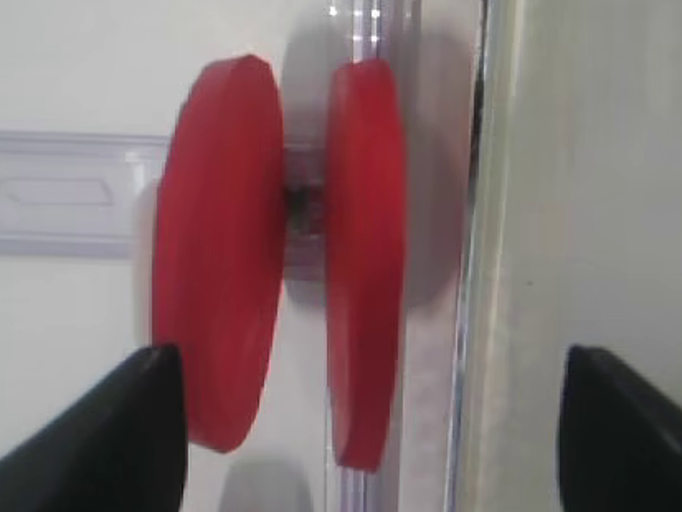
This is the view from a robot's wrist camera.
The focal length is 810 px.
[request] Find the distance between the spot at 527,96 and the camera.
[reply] 20 centimetres
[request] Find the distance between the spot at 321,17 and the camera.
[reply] 20 centimetres
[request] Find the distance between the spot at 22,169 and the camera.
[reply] 22 centimetres
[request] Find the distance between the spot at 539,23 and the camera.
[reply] 19 centimetres
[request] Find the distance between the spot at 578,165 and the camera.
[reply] 20 centimetres
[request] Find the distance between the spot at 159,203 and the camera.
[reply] 13 centimetres
